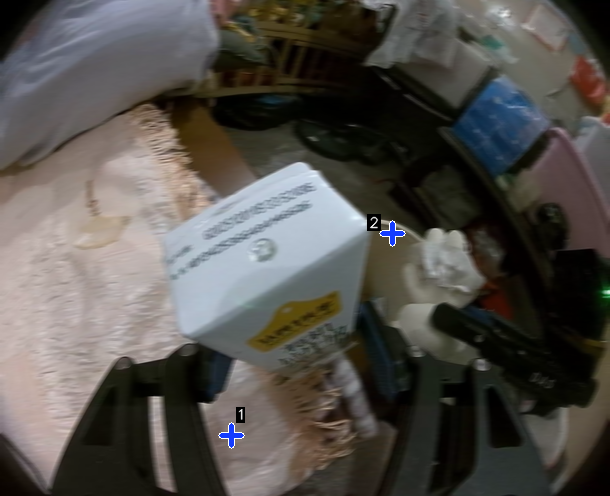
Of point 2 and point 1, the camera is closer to point 1.
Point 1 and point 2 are 16 in apart.
